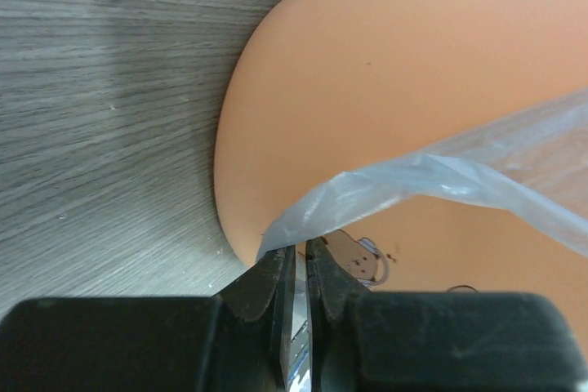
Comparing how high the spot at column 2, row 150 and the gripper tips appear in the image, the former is higher.
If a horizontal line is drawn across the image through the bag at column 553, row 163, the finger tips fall below it.
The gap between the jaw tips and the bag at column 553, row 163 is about 93 mm.
